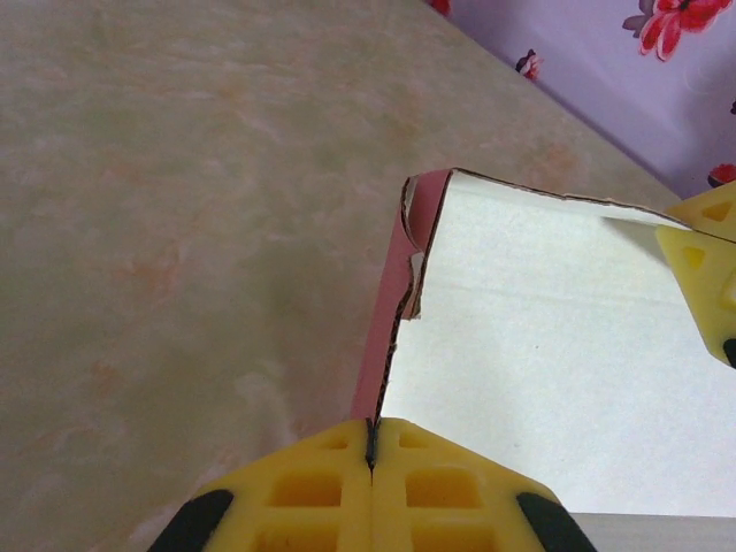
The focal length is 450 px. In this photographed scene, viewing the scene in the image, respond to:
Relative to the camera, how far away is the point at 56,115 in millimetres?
244

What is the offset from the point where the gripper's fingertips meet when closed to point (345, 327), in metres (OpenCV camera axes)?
(-0.012, -0.004, 0.132)

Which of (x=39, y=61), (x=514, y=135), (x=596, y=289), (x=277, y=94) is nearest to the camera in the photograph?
(x=596, y=289)

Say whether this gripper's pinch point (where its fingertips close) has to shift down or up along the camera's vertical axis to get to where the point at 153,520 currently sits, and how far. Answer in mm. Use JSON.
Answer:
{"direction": "down", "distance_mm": 52}

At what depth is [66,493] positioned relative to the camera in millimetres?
145

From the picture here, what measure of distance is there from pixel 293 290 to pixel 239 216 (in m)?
0.054

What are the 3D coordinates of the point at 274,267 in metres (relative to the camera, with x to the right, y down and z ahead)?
(-0.049, -0.004, 0.234)

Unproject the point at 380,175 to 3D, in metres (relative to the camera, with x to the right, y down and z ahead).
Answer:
(0.008, -0.071, 0.319)

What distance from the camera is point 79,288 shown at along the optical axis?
18.9 cm

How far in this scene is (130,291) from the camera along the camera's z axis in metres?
0.196

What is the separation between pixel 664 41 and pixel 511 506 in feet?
2.197

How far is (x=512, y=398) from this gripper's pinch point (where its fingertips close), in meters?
0.079

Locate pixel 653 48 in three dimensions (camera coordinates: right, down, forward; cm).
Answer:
(35.2, -28.0, 55.2)

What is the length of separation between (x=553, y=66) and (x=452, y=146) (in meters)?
0.362

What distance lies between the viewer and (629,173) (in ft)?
1.616

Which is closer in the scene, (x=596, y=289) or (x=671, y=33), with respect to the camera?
(x=596, y=289)

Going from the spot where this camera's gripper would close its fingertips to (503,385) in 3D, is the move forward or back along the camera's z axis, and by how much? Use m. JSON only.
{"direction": "forward", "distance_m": 0.057}

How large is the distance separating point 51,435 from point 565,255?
0.181m

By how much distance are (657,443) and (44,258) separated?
10.66 inches

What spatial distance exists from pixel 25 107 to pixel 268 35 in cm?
21.3

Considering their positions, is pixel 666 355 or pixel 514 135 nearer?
pixel 666 355

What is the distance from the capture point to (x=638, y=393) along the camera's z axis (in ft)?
0.560

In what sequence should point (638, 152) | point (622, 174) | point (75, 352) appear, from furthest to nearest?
point (638, 152), point (622, 174), point (75, 352)

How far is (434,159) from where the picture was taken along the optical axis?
0.359 metres

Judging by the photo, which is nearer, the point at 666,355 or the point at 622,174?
the point at 666,355

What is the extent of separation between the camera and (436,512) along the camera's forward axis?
0.058 metres

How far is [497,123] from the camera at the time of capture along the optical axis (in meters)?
0.447
